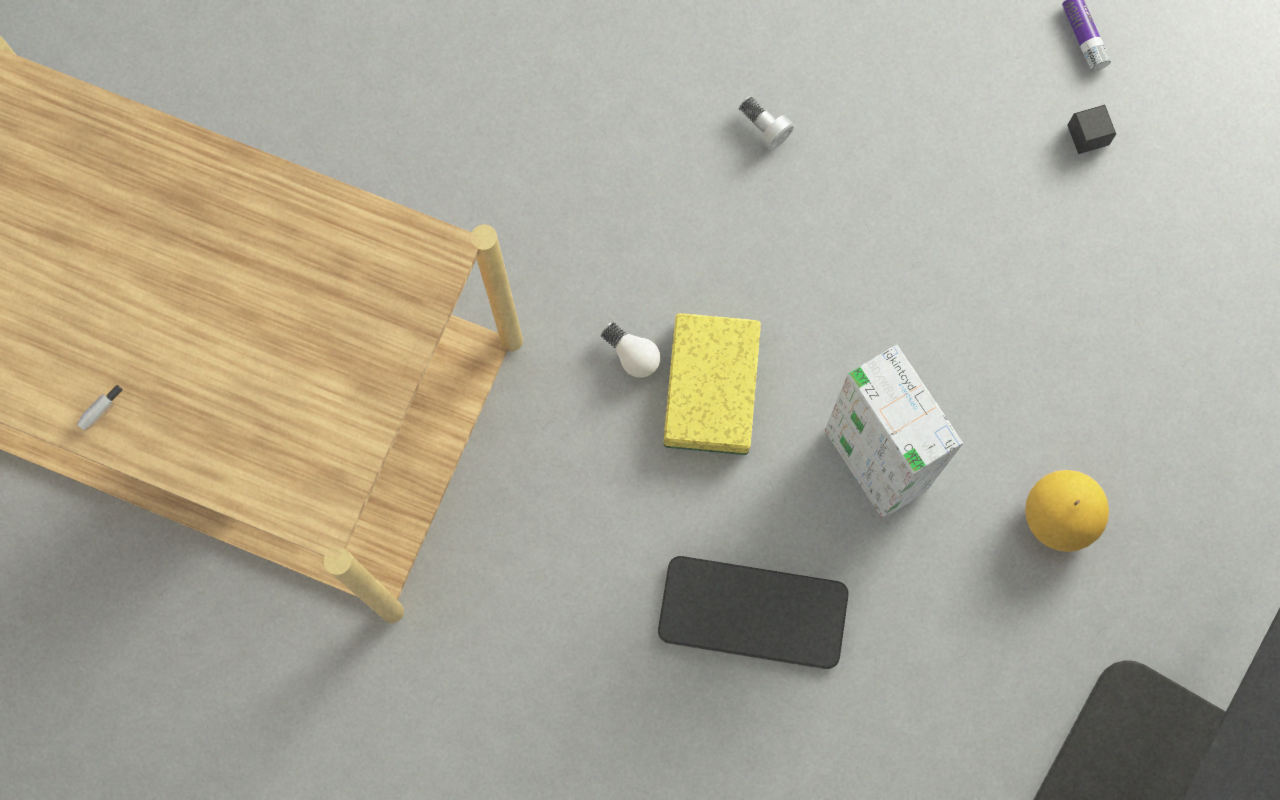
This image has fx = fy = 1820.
- From the camera, how far is the point at <491, 244> in m?
- Approximately 1.24 m.
- How far is the bulb seen at <632, 351> beyond the plug seen at <98, 409> as seen from the camera in m?
- Approximately 0.26 m.
- Looking at this photo, would you say the point at <1171, 193> is nearer to the camera than the point at <270, 479>?
- No.
- Identify the one closer to the camera: the sponge seen at <712, 384> or the point at <6, 209>.
- The point at <6, 209>.
- Estimate the camera's range to the point at <1188, 499>. Use m.
- Approximately 1.46 m.
